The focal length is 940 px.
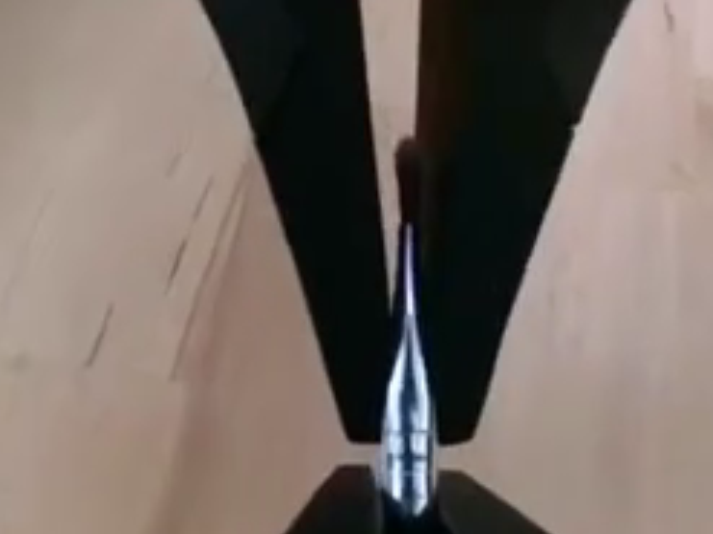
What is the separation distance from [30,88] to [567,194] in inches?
4.87

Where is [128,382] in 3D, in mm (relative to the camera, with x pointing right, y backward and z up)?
(-43, -174, -22)

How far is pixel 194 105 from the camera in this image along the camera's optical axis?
214mm

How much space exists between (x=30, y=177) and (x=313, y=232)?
0.13 meters

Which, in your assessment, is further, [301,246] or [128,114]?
[128,114]

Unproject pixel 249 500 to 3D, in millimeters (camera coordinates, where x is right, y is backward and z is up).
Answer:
(-19, -161, -41)

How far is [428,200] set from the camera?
0.09 metres

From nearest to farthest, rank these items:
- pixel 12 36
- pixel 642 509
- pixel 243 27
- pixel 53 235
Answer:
pixel 243 27 < pixel 642 509 < pixel 53 235 < pixel 12 36

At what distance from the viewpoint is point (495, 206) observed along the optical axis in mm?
93

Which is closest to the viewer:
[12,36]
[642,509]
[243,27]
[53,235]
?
[243,27]

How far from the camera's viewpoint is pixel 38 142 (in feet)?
0.68

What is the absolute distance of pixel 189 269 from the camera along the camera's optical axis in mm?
189

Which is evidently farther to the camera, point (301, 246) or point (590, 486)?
point (590, 486)

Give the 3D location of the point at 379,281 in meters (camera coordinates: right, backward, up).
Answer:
(0.002, -0.094, -0.002)

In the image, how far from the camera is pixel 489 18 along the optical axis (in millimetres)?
86

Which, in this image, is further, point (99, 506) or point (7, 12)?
point (7, 12)

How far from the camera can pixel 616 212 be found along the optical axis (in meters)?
0.20

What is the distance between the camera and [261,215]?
0.20 m

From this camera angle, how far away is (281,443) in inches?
6.58

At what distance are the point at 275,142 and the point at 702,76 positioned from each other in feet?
0.51

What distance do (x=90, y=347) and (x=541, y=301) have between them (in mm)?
88
